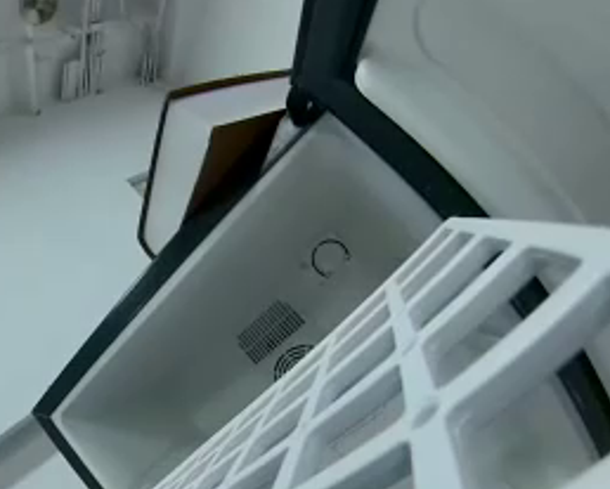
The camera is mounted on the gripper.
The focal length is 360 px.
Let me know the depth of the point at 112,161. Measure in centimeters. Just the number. 170.5
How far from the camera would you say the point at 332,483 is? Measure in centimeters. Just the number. 6.5
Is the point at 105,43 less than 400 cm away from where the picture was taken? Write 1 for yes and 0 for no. 1
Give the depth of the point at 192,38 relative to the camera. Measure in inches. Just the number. 83.4
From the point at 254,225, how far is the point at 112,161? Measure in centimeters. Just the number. 174.7
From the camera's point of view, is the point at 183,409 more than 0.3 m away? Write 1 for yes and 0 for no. 1
